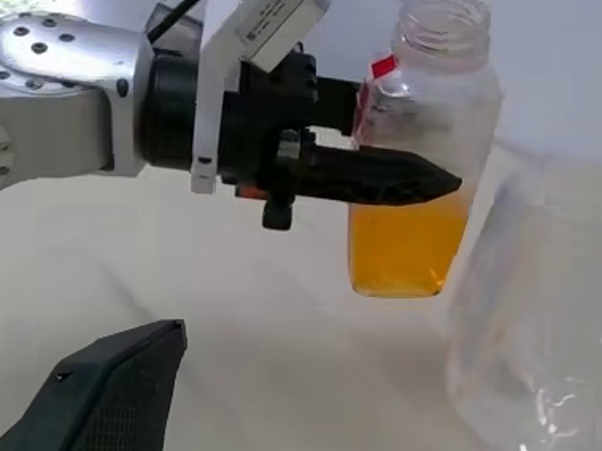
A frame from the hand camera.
camera depth of the spot at <235, 177>: 28.2cm.
the spot at <16, 434> or the spot at <204, 315> farther away: The spot at <204, 315>.
the spot at <316, 100> z-depth: 27.3cm.
the spot at <204, 315>–the spot at <470, 272> distance: 24.0cm.
